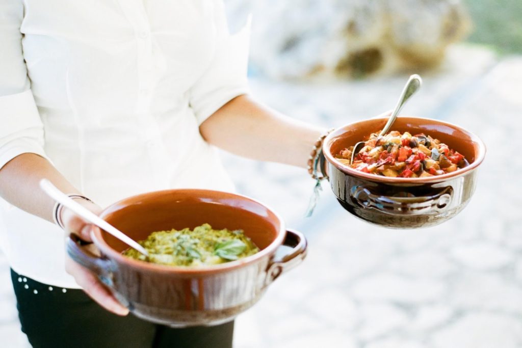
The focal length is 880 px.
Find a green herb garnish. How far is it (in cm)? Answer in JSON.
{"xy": [230, 249], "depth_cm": 105.4}
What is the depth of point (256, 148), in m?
1.435
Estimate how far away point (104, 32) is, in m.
1.243
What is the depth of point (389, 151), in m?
1.208
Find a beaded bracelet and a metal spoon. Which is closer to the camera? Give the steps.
Beaded bracelet: pixel (313, 171), depth ≈ 136.9 cm
Metal spoon: pixel (88, 214), depth ≈ 104.2 cm
Depths: 104.2 < 136.9
Closer to the camera: metal spoon
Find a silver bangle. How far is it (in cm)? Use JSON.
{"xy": [60, 208], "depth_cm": 112.3}
